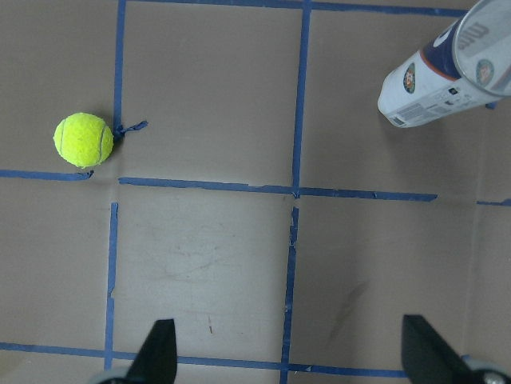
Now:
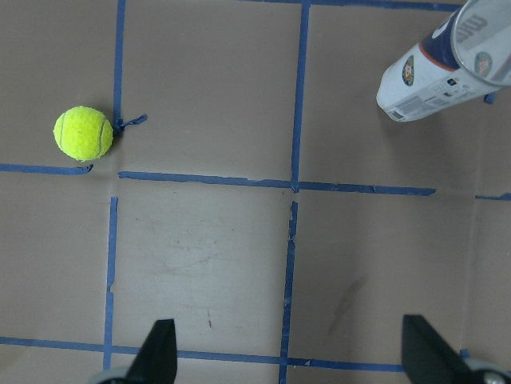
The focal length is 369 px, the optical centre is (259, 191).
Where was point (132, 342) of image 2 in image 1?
[132, 348]
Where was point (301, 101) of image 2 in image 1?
[302, 106]
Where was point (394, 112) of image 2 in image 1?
[396, 118]
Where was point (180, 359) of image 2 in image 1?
[180, 365]
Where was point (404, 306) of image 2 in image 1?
[405, 312]
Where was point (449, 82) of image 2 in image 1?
[450, 91]
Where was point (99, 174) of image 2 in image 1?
[99, 180]
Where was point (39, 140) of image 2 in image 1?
[39, 146]
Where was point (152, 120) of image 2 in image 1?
[153, 126]
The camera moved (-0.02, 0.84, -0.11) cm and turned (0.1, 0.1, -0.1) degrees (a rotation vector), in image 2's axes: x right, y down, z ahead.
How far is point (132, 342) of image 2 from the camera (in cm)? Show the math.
In image 1: (132, 348)
Lens distortion: small
With the camera's turn undone = (132, 348) rotated by (-0.1, -0.1, 0.1) degrees = (131, 349)
Parallax in y = 349 − 342 = 7 px, too small to triangulate
Estimated depth ≈ 50.5 cm
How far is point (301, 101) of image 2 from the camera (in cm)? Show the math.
In image 1: (302, 106)
Lens distortion: small
With the camera's turn undone = (302, 106) rotated by (-0.1, -0.1, 0.1) degrees = (301, 107)
Parallax in y = 107 − 101 = 6 px, too small to triangulate
Estimated depth ≈ 48.3 cm
